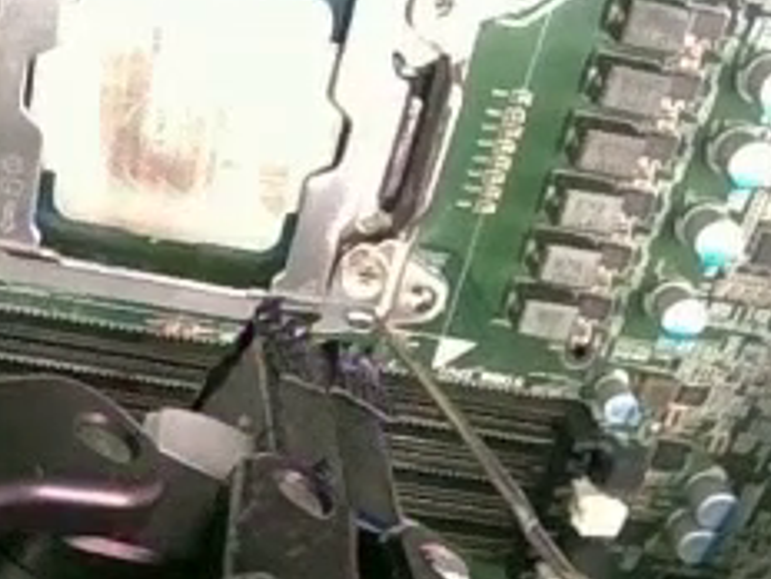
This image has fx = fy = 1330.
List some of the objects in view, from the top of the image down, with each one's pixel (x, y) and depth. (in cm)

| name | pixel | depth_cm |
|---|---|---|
| cylindrical capacitor | [712, 234] | 21.8 |
| cylindrical capacitor | [676, 307] | 22.7 |
| cylindrical capacitor | [616, 400] | 23.7 |
| cylindrical capacitor | [709, 494] | 25.0 |
| cylindrical capacitor | [692, 544] | 25.6 |

